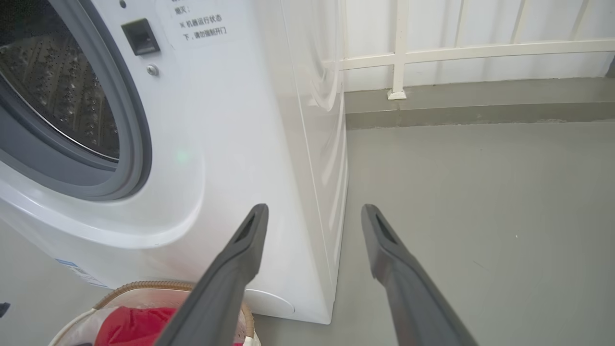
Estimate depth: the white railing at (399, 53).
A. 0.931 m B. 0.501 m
A
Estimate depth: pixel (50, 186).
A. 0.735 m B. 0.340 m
B
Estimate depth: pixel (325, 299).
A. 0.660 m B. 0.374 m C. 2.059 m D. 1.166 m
B
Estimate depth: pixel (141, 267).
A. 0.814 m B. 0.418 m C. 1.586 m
B
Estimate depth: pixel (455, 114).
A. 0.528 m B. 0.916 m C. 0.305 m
B
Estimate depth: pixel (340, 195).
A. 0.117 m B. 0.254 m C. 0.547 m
C
